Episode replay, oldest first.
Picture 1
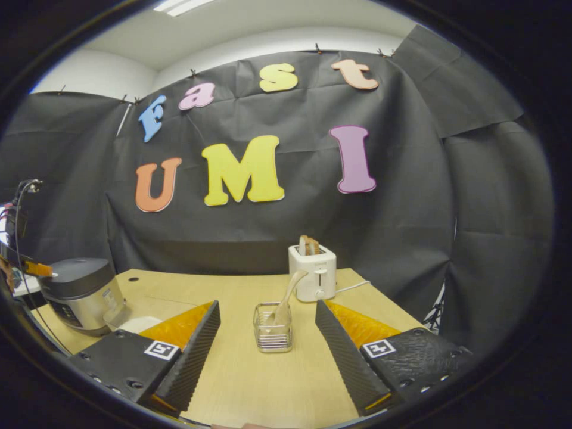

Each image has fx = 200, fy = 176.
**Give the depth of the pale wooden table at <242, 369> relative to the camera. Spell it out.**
twenty-five centimetres

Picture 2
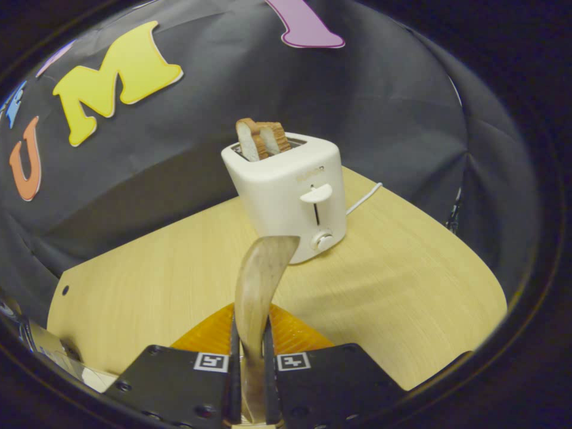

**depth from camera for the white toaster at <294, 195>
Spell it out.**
twenty-two centimetres

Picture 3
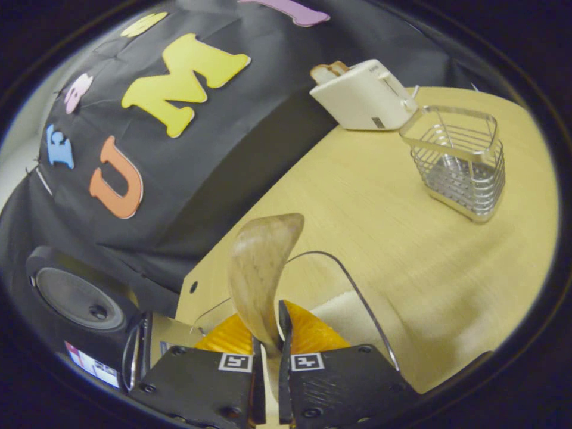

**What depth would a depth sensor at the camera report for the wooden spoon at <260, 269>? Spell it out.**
eight centimetres

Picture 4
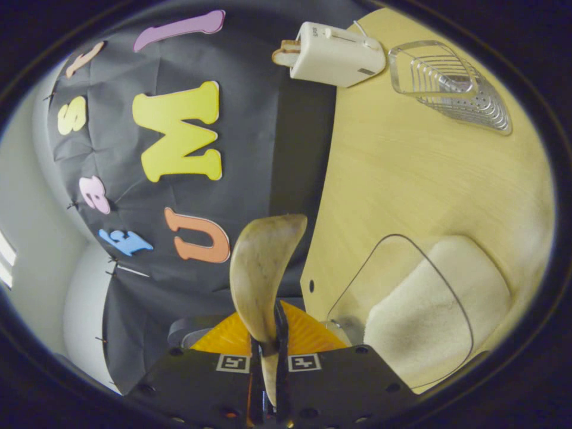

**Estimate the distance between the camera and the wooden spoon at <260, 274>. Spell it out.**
eight centimetres

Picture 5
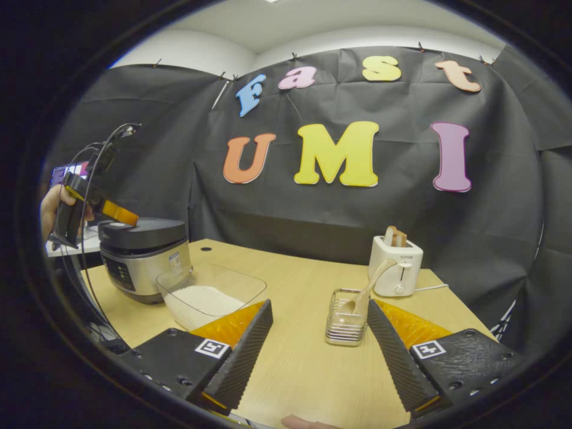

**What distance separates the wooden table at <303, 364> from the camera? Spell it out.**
twenty-three centimetres

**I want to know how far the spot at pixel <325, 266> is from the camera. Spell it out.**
seventy-four centimetres

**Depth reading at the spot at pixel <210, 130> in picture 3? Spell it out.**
fifty centimetres

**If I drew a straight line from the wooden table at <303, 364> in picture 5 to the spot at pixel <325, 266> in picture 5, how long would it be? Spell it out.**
fifty-three centimetres

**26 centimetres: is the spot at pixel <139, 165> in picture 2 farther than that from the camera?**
yes

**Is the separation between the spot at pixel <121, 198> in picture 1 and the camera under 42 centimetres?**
no

